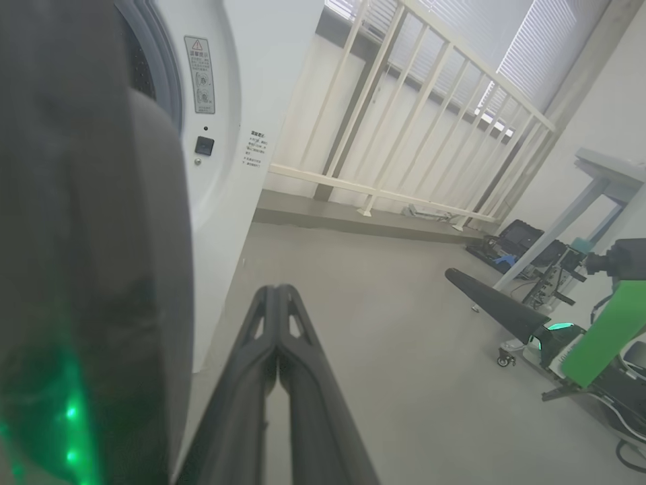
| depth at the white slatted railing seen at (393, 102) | 1.42 m |
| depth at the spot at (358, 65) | 1.29 m |
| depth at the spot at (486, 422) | 0.85 m |
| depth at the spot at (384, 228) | 1.73 m |
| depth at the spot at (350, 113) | 1.39 m |
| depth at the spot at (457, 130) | 1.72 m |
